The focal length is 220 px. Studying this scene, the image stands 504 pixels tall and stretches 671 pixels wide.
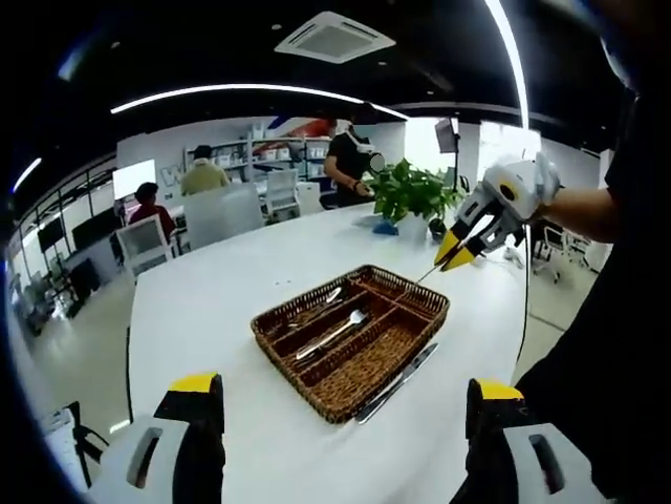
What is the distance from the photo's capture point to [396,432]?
0.253m

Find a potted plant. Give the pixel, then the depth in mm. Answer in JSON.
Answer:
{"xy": [414, 192], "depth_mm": 757}

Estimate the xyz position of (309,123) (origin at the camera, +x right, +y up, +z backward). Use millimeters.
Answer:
(-1065, 4044, -4920)

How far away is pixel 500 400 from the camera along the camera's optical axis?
67 millimetres

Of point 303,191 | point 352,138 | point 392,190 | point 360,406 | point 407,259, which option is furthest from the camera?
point 303,191

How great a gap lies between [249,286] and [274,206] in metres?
2.416

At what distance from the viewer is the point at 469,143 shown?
4106 mm

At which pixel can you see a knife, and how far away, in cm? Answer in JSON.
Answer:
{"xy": [396, 382], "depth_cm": 33.1}

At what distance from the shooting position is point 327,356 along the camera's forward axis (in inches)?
13.01

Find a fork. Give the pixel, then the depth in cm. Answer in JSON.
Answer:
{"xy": [338, 333], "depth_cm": 42.4}

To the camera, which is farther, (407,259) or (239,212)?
(239,212)

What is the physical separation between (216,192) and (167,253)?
1009 mm

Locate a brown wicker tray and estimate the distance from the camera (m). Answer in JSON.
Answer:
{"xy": [315, 380], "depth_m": 0.324}

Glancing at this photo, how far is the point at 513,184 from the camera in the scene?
17.4 cm

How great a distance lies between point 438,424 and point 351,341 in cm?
20.1

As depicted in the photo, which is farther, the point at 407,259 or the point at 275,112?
the point at 275,112

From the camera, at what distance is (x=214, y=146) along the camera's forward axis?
152.28 inches

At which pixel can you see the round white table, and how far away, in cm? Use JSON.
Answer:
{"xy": [210, 305], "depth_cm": 51.1}

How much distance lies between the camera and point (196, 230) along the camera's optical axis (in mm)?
963

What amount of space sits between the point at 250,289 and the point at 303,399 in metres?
0.380

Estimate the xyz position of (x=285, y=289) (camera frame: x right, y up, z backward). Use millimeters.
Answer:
(-173, -43, -584)

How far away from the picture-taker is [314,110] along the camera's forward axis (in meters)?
4.719
